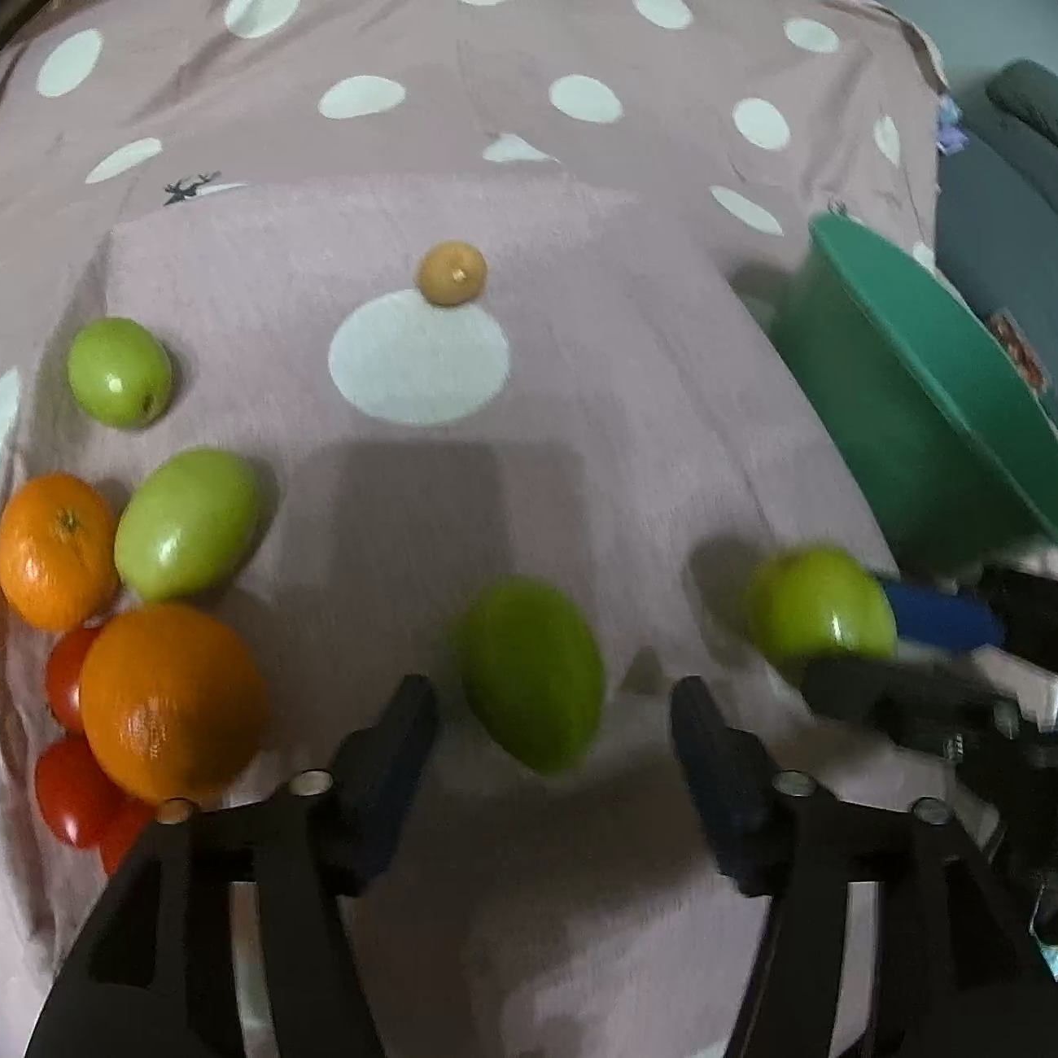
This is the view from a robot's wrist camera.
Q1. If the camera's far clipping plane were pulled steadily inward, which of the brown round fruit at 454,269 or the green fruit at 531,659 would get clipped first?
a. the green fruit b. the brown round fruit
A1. b.

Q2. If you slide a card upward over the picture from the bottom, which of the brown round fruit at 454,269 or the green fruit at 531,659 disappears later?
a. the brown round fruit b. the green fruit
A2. a.

